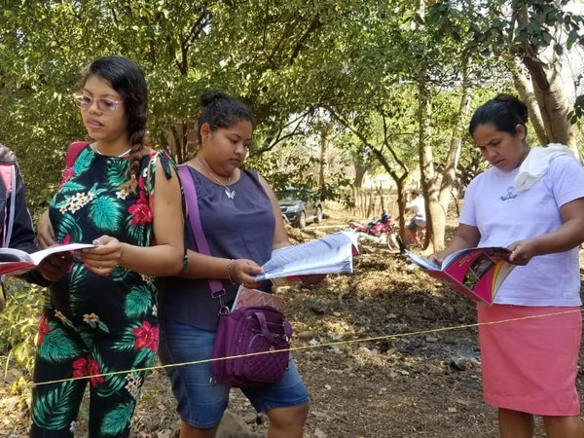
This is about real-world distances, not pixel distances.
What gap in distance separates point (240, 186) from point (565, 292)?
130cm

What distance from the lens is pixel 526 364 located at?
2.72m

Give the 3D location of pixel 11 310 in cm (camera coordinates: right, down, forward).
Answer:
(-176, 57, 420)

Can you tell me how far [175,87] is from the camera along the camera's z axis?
6668mm

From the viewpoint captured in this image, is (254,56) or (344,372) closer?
(344,372)

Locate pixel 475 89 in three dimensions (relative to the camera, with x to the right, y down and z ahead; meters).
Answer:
(2.57, -1.83, 9.88)

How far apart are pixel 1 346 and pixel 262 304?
248cm

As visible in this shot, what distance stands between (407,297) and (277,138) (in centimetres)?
248

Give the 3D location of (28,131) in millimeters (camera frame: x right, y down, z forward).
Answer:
(-2849, -944, 7280)

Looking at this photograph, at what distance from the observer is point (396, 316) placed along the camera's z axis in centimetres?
756

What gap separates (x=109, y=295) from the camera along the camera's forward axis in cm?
209

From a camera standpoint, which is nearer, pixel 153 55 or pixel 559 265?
pixel 559 265

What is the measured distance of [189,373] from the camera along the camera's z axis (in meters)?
2.43

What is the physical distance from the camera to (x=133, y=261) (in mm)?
2016

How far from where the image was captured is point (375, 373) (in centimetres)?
542

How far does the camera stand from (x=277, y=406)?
246 cm

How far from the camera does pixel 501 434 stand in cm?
293

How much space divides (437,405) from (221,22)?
4.74 m

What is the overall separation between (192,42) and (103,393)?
19.8ft

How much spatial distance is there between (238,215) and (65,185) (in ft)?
2.10

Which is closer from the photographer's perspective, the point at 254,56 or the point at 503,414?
the point at 503,414

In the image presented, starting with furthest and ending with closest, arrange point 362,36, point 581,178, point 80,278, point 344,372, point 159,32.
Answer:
point 362,36, point 159,32, point 344,372, point 581,178, point 80,278

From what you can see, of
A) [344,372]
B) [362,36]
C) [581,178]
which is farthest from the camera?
[362,36]
